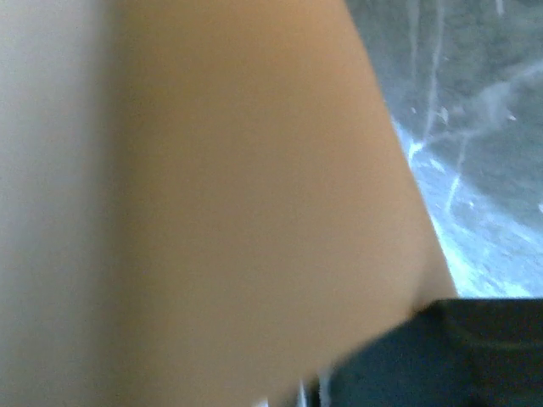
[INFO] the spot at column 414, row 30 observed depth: 0.140 m
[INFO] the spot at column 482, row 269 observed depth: 0.194 m
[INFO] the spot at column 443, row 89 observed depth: 0.144 m
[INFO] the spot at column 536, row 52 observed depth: 0.102 m
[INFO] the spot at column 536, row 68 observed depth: 0.104 m
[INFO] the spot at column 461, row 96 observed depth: 0.137 m
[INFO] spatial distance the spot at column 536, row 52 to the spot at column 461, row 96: 0.036 m
